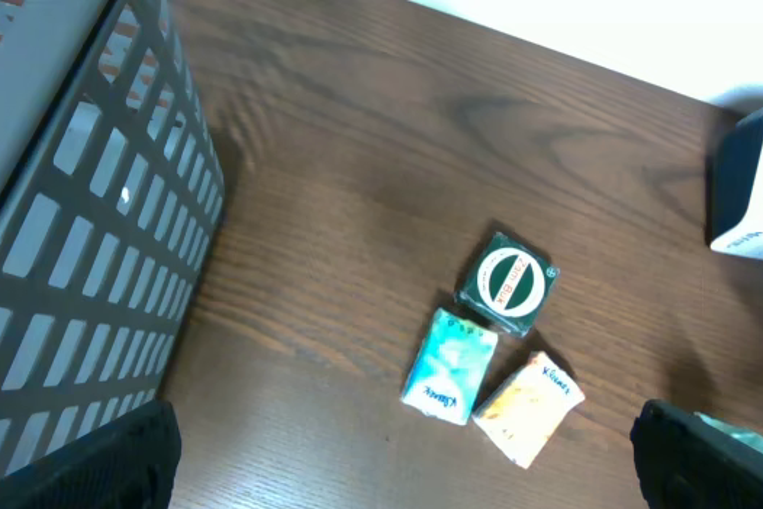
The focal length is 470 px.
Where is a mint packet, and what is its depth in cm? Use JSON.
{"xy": [459, 345], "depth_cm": 35.5}
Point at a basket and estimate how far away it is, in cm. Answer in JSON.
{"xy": [81, 180], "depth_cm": 16.5}
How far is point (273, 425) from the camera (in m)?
0.359
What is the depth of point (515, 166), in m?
0.431
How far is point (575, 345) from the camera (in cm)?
39.9
